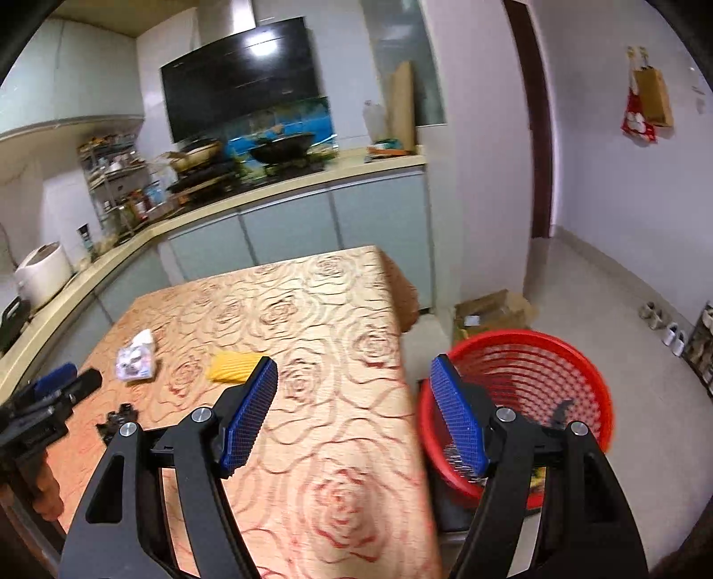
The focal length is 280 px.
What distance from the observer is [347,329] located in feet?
1.11

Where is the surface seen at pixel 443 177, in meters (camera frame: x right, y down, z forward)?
(0.306, -0.393, 0.850)

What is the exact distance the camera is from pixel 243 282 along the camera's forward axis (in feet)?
1.70

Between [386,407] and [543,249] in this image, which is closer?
[386,407]

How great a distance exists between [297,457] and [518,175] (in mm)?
983

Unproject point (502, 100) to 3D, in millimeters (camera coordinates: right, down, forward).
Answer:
(470, -607, 614)

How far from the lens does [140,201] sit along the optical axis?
1092 mm

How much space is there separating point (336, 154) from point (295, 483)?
1524 mm

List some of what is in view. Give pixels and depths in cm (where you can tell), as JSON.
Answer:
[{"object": "cardboard box", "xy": [490, 310], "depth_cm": 99.4}, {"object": "black trash", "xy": [117, 419]}, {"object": "basket", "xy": [530, 374], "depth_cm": 28.5}, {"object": "wrapper", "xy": [136, 356], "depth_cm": 31.0}]

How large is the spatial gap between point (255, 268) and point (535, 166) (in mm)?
2085

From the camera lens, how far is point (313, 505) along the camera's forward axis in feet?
0.54

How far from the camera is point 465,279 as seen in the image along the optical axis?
951mm

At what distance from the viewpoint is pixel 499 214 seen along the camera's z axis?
822 millimetres

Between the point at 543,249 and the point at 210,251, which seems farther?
the point at 543,249

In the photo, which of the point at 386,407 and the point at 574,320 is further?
the point at 574,320

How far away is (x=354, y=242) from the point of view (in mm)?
1102

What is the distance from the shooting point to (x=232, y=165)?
126.9cm

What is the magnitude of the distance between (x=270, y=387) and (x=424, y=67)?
102.0cm
